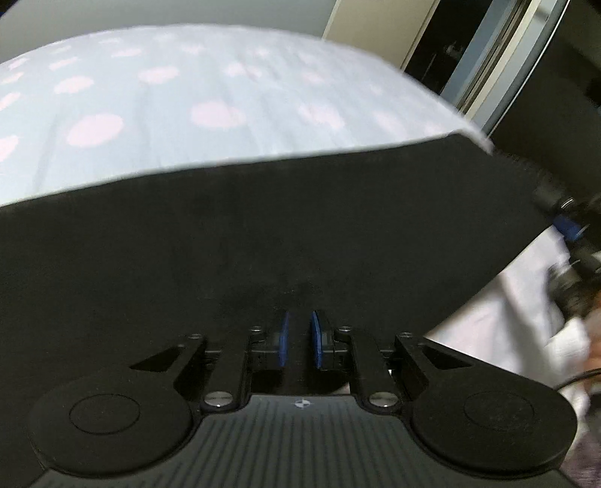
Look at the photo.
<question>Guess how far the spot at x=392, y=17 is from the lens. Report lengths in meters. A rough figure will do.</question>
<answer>1.33 m.</answer>
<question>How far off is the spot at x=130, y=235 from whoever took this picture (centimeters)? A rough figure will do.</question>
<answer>16 cm.</answer>
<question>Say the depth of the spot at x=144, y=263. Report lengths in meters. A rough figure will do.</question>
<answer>0.15 m.</answer>
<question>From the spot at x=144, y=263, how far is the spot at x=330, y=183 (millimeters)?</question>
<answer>158 mm.</answer>
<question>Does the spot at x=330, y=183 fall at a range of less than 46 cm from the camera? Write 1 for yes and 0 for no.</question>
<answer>1</answer>
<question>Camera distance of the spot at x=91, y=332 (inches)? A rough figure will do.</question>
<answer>4 in.</answer>
